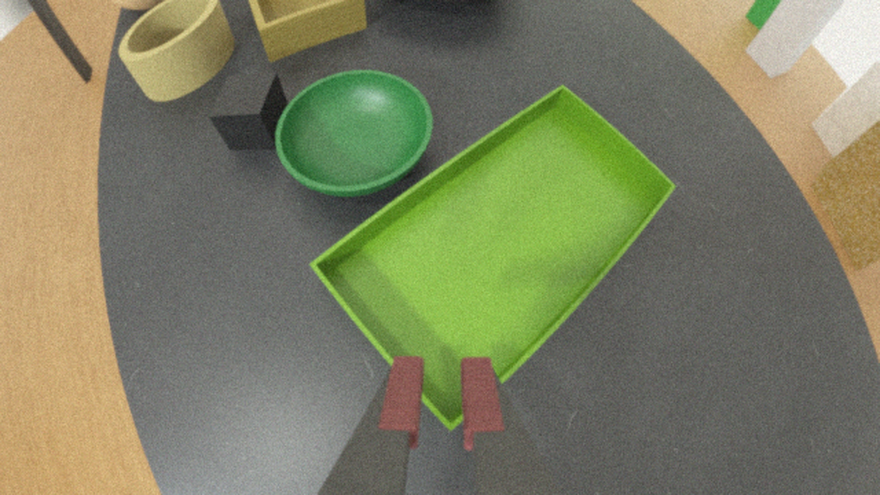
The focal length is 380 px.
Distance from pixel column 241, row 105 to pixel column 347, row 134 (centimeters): 7
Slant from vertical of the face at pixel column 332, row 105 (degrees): 43
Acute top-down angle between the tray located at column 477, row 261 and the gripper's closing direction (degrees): 43
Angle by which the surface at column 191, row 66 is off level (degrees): 90
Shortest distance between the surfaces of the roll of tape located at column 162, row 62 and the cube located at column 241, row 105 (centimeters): 6
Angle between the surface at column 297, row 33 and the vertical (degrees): 0
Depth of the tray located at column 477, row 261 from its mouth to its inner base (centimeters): 2
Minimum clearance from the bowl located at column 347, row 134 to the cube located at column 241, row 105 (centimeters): 1
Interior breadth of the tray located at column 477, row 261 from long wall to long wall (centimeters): 9
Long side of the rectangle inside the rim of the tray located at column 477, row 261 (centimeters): 19
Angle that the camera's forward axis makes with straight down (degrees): 22
